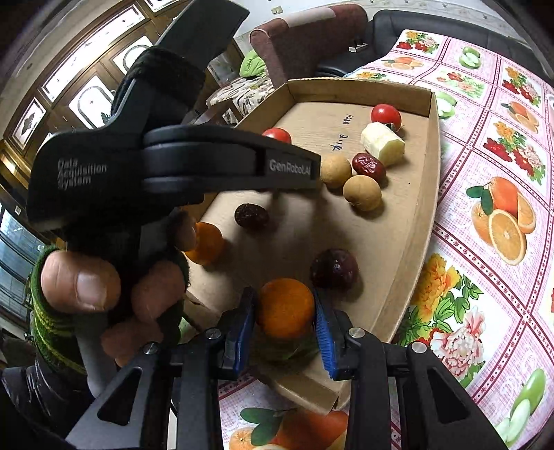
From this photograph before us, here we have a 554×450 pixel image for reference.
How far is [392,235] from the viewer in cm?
13.7

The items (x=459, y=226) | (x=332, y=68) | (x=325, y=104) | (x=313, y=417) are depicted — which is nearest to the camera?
(x=313, y=417)

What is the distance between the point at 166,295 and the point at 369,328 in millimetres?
114

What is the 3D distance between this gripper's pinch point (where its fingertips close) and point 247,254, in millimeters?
57

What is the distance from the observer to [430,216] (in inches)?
3.97

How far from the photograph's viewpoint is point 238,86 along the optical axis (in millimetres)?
1813

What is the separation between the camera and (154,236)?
80 mm

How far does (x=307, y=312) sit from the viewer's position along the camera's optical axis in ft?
0.329

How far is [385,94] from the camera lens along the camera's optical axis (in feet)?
0.629

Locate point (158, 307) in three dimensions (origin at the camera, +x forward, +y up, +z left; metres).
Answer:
(0.070, -0.027, 0.049)

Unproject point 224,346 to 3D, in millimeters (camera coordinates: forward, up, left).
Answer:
(73, -42, 23)

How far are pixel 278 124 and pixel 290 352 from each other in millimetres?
264

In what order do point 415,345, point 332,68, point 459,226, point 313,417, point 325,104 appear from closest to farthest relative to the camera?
point 415,345 < point 313,417 < point 459,226 < point 325,104 < point 332,68

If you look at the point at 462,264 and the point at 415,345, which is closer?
the point at 415,345

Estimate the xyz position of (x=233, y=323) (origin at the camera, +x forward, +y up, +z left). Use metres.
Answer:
(0.083, -0.036, 0.021)

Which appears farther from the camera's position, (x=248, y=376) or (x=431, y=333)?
(x=248, y=376)

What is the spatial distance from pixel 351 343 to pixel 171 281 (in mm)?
76

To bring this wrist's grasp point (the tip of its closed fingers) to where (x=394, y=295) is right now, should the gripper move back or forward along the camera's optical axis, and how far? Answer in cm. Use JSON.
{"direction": "back", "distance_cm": 2.1}

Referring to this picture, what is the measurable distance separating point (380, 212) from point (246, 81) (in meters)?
2.447

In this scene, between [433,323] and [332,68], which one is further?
[332,68]

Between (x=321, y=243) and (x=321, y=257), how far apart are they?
3.0 centimetres

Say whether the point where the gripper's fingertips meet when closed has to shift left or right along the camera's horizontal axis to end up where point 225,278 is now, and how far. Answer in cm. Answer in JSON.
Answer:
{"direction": "left", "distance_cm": 4.8}

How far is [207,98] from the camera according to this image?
94.76 inches

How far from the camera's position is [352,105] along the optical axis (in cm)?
22.7

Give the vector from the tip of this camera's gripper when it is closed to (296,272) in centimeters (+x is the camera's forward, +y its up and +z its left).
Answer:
(2.0, 1.2, -0.8)

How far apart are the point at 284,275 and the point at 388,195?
10.3cm

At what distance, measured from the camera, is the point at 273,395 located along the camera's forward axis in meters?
0.113
